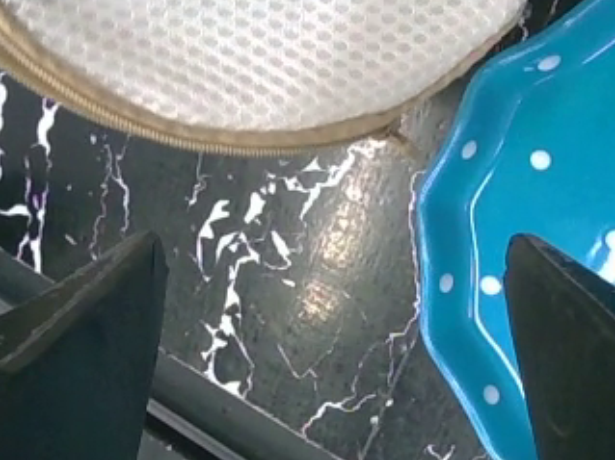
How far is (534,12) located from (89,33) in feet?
0.534

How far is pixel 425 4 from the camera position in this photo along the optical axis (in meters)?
0.193

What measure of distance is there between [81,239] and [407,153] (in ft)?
0.590

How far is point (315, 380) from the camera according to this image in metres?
0.336

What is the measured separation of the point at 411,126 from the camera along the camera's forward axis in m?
0.293

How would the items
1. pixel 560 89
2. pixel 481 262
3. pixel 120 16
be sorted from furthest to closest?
1. pixel 481 262
2. pixel 560 89
3. pixel 120 16

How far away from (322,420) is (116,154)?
155mm

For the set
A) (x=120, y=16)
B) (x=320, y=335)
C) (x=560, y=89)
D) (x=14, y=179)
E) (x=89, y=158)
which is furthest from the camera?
(x=14, y=179)

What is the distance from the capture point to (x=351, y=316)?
32.1 cm

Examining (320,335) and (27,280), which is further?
(27,280)

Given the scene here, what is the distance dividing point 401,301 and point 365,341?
0.083 ft

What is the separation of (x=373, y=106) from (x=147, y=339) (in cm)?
10.0

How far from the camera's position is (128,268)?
4.95 inches

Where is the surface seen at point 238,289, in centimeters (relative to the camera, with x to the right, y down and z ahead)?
(-3.1, 2.6, 34.5)

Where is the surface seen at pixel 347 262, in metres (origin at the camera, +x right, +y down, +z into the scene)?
(0.017, 0.013, 0.317)

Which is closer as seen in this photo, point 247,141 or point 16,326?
point 16,326

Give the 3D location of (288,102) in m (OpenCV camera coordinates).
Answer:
(-0.005, -0.034, 0.200)

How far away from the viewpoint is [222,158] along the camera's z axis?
334mm

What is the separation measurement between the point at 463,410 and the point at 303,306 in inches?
3.10

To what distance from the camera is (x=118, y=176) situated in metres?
0.363

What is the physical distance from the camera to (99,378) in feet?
0.368

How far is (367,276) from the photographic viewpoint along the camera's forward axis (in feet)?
1.031
